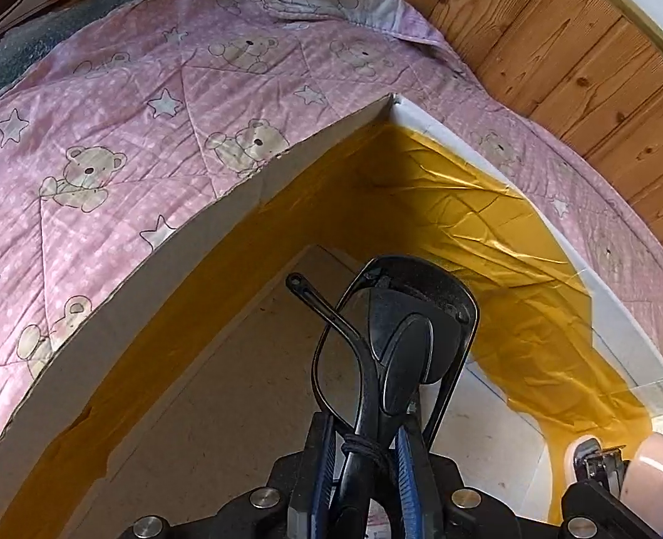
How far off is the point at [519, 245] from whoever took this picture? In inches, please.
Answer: Around 6.1 inches
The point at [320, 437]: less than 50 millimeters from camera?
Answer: Nope
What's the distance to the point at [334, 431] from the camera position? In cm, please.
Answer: Around 10.7 centimeters
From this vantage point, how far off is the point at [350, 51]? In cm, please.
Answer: Around 36.5 centimeters
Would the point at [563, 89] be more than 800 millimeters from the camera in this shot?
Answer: Nope
